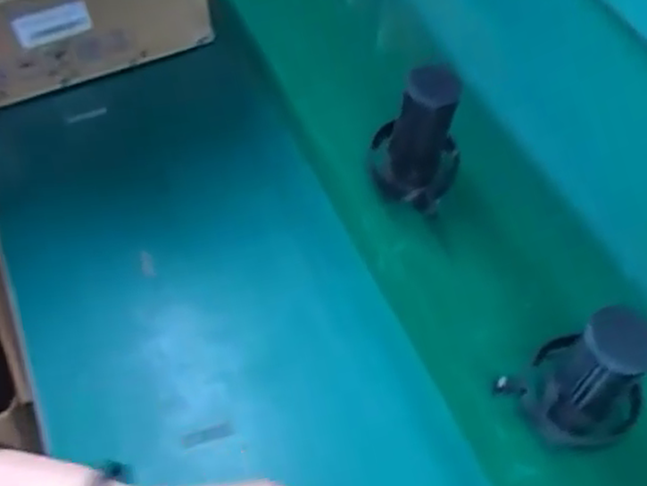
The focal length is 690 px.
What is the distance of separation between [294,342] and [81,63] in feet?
1.40

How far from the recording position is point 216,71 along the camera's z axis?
37.14 inches

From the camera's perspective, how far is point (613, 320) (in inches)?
20.83

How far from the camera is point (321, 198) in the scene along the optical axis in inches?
35.10

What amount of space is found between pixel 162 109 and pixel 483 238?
0.46 meters

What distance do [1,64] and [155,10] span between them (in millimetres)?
189

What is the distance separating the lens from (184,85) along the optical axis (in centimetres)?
93.4

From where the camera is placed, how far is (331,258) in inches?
33.87

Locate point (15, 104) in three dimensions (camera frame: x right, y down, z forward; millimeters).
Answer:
(-382, -172, 856)

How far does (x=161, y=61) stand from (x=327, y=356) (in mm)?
436

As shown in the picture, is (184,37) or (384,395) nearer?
(384,395)

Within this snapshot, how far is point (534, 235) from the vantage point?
78.1 centimetres

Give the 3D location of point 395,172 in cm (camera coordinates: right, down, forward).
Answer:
(8.0, -7.7, 75.8)

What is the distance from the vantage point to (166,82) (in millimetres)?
918

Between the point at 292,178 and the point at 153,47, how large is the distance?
9.47 inches

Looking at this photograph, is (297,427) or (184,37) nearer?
(297,427)

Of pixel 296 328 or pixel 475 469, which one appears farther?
pixel 296 328

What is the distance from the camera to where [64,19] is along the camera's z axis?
783 millimetres

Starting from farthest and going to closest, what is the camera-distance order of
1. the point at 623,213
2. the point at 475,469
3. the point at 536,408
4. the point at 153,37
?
the point at 153,37 > the point at 623,213 > the point at 475,469 > the point at 536,408

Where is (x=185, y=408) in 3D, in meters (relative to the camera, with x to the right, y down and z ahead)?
(-0.131, 0.157, 0.655)

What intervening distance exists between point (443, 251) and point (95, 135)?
0.47m

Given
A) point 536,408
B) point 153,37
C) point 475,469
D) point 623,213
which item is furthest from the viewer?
point 153,37

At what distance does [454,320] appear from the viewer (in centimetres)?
80.9
